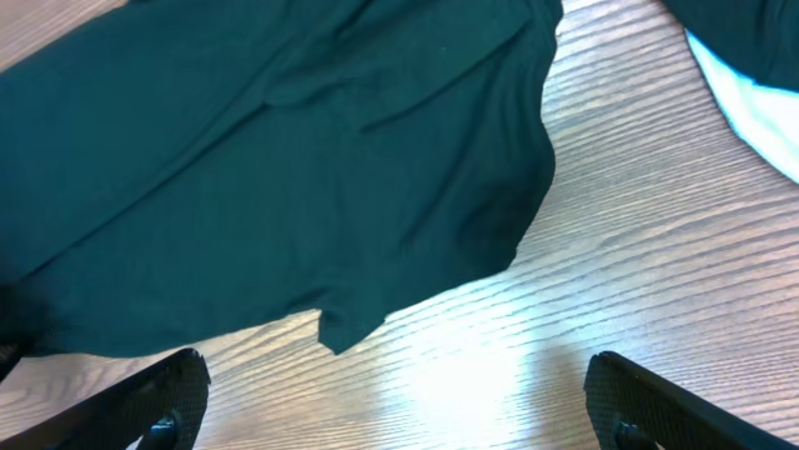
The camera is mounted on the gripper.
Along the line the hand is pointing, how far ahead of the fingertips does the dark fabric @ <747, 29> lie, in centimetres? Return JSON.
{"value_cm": 19.8}
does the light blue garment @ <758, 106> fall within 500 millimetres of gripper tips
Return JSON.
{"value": true}
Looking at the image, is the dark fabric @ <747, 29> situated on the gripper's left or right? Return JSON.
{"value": "right"}
